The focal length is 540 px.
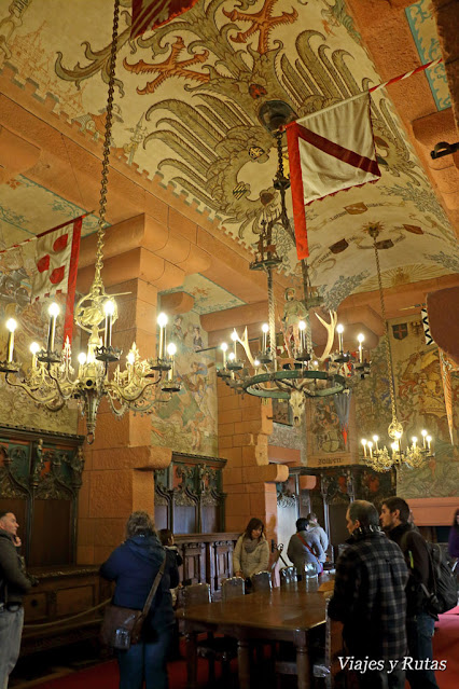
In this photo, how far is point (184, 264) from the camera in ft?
22.3

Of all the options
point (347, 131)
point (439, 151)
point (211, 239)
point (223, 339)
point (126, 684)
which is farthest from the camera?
point (223, 339)

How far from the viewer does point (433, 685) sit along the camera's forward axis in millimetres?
3303

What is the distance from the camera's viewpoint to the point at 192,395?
8.96 metres

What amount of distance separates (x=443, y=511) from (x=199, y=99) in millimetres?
8922

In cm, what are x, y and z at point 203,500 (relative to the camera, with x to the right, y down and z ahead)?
(-43, 256, 879)

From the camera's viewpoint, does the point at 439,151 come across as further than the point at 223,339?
No

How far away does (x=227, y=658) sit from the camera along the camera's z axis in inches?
165

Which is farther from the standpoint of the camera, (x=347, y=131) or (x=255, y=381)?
(x=255, y=381)

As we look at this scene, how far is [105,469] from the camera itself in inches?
244

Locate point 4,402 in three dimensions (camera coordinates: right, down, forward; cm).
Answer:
(-251, 65, 599)

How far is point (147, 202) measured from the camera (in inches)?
241

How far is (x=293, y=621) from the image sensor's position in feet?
11.9

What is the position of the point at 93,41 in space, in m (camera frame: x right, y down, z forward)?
(-1.12, -2.49, 4.42)

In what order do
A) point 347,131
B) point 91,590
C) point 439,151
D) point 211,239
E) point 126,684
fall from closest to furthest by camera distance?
point 439,151
point 126,684
point 347,131
point 91,590
point 211,239

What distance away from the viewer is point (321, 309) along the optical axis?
9.76 meters

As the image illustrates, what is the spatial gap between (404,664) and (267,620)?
111cm

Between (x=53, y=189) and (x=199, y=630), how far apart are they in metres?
4.26

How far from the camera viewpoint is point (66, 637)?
17.6 ft

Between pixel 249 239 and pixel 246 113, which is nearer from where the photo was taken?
pixel 246 113

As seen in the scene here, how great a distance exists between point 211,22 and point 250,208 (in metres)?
2.74

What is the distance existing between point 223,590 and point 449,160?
13.4ft

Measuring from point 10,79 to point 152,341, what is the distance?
313 centimetres
